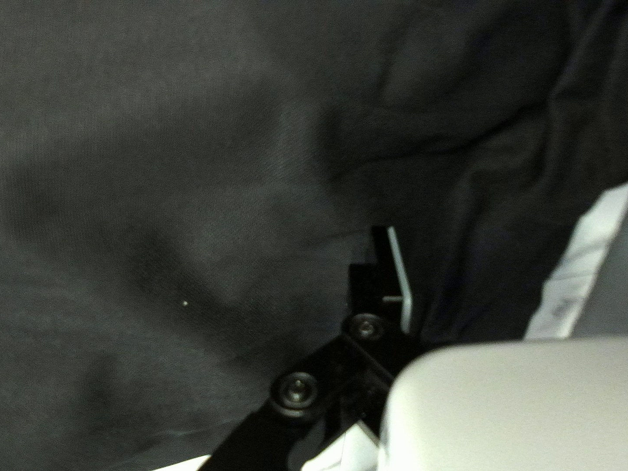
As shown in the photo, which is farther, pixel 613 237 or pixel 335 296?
pixel 613 237

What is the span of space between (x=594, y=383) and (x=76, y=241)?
0.123 m

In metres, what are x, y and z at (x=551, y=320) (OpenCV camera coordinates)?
(0.144, 0.052, 0.275)

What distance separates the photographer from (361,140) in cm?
15.6

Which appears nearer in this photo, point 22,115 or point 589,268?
point 22,115

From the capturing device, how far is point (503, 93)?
176 mm

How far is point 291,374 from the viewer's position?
3.87 inches

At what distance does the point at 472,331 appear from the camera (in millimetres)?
244

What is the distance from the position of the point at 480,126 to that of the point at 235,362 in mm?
130

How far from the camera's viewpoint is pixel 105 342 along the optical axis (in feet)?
0.474

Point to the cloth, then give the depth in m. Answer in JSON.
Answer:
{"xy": [141, 175], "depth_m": 0.129}

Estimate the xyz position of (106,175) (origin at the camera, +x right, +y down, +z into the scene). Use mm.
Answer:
(-55, -16, 124)

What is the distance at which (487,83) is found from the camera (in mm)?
171

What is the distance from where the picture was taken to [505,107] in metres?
0.179

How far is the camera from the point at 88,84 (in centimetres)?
11.8

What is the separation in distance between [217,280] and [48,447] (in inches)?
3.02

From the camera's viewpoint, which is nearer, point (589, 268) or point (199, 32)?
point (199, 32)

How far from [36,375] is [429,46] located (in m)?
0.162
